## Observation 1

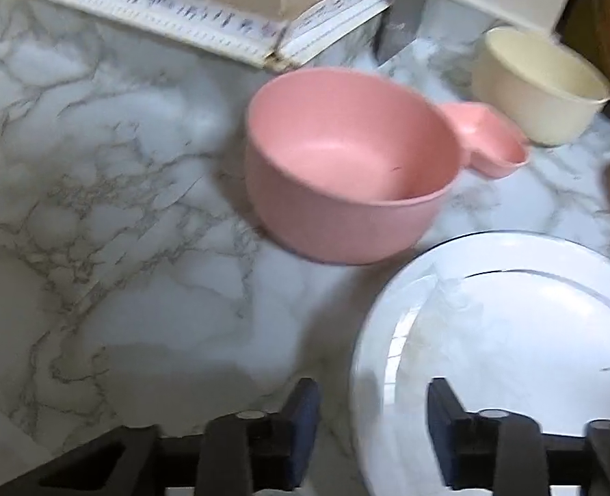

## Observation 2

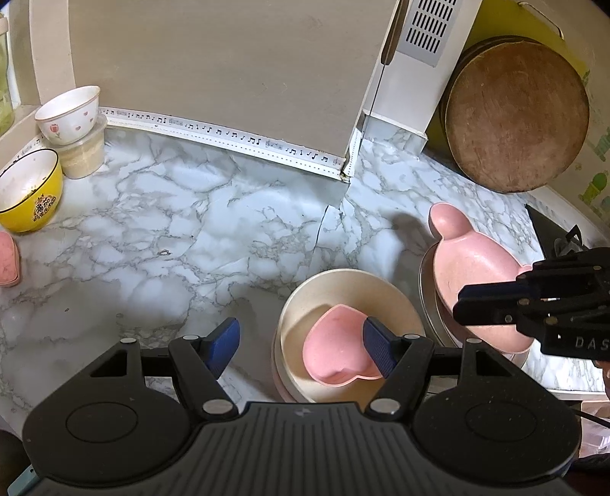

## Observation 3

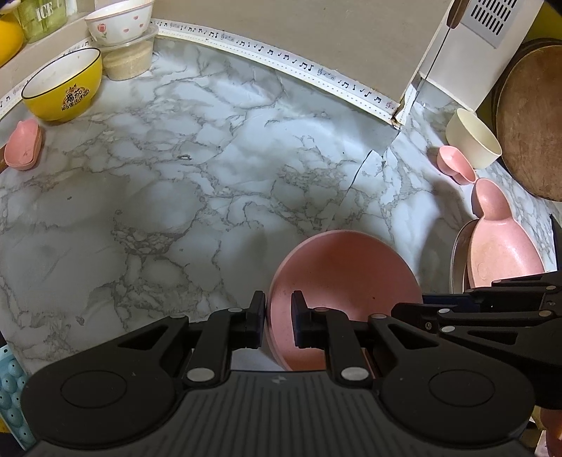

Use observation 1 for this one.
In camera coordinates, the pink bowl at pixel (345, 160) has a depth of 32 centimeters.
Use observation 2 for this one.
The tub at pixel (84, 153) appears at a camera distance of 33 centimeters.
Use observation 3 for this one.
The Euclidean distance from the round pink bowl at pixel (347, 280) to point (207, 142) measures 21 centimeters.
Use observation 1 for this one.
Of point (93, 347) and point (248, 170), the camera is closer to point (93, 347).
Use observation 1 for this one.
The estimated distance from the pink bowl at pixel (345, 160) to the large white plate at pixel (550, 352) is 17 centimeters.
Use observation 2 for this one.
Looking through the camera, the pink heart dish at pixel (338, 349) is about 22 centimeters away.
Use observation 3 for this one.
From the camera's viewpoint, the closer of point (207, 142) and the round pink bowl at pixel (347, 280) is the round pink bowl at pixel (347, 280).
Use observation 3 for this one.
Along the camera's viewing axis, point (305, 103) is 31 centimeters out.
